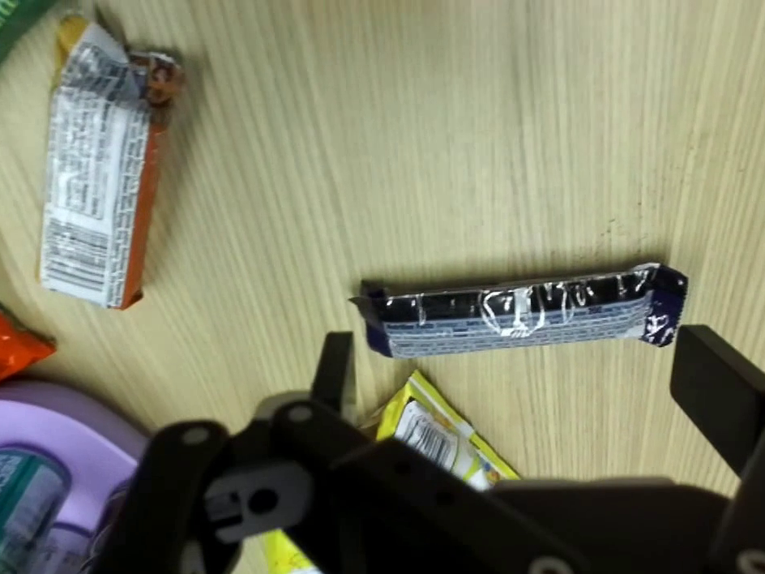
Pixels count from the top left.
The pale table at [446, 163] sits twenty-seven centimetres from the camera.
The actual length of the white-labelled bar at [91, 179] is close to eleven centimetres.
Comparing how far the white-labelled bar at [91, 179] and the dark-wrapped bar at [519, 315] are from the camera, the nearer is the white-labelled bar.
